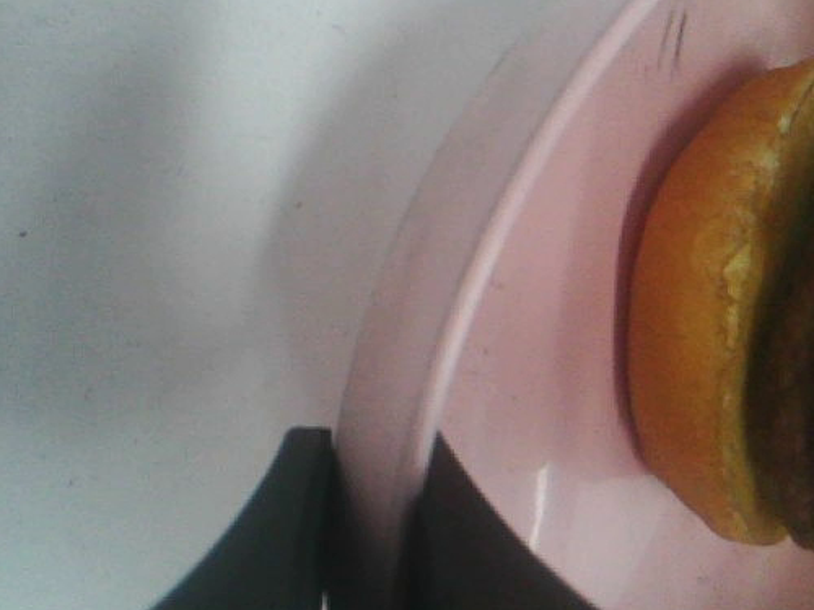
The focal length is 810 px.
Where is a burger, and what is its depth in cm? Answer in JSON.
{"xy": [725, 308], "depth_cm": 14.0}
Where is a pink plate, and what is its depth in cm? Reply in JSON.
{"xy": [521, 339], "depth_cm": 14.3}
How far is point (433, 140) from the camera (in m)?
0.20
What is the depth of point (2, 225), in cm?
14.0
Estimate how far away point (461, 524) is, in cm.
8.7
